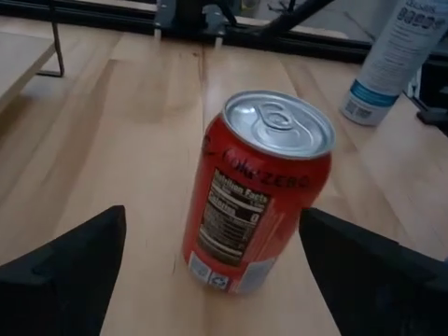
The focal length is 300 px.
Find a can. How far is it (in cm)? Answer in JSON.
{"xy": [263, 168], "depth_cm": 12.8}
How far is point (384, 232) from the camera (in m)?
0.27
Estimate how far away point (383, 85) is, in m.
0.35
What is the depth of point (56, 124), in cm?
31.5
